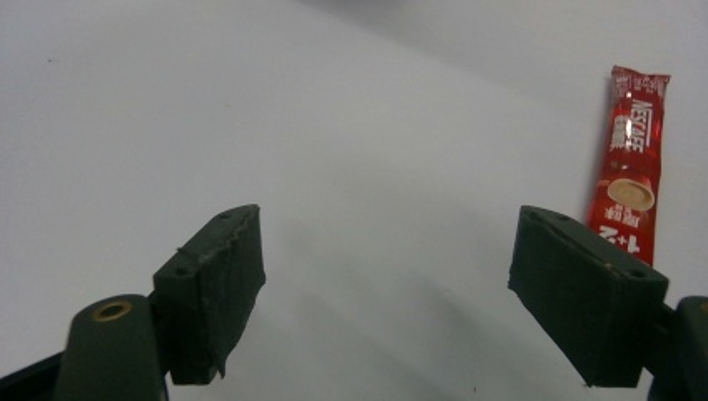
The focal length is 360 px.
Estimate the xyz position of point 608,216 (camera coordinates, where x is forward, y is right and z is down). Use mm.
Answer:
(137, 97, 6)

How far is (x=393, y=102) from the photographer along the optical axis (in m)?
0.18

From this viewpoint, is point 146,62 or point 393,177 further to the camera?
point 146,62

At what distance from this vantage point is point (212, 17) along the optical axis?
0.22 meters

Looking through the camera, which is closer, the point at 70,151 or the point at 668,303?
the point at 668,303

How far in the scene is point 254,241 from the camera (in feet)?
0.28

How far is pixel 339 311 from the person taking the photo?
123 mm

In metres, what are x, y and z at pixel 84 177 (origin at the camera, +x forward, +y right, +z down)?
(0.148, -0.111, -0.009)

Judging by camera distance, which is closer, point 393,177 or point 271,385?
point 271,385

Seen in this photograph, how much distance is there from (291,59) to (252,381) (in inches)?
6.29

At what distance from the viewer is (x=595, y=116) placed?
0.607 ft

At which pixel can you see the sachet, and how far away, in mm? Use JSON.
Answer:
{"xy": [632, 172], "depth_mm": 146}

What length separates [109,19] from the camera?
21.3 centimetres

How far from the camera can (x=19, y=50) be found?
192 millimetres

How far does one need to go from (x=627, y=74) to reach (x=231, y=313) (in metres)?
0.23

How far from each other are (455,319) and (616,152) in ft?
0.34

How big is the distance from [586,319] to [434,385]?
0.06 meters

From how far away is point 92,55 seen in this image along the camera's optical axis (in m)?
0.19
